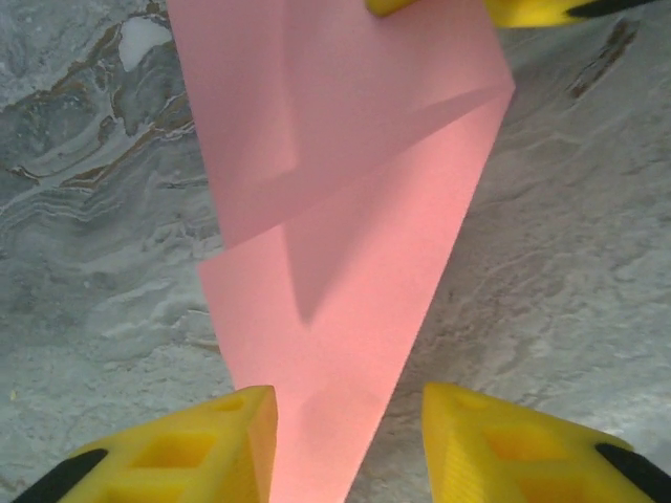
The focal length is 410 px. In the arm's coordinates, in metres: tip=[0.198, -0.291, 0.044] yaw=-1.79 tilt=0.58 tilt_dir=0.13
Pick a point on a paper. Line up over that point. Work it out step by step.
Paper: pixel (336, 262)
Spot straight below the gripper: (368, 380)
Error right in the picture: about -0.009 m
Error up in the picture: about 0.035 m
Picture right, in the arm's axes = (cos(yaw), sin(yaw)) = (cos(-1.79), sin(-1.79)) = (-0.217, -0.976)
Picture up, in the arm's axes = (-sin(yaw), cos(yaw)) = (0.976, -0.217)
Move = error right * picture right + error up * picture up = -0.009 * (-0.217, -0.976) + 0.035 * (0.976, -0.217) = (0.036, 0.001) m
Target = tip + move = (0.198, -0.291) + (0.036, 0.001) = (0.234, -0.290) m
Length of the move = sqrt(0.036^2 + 0.001^2) = 0.036 m
Lined up before the move (within 0.02 m)? 0.036 >= 0.02, so no
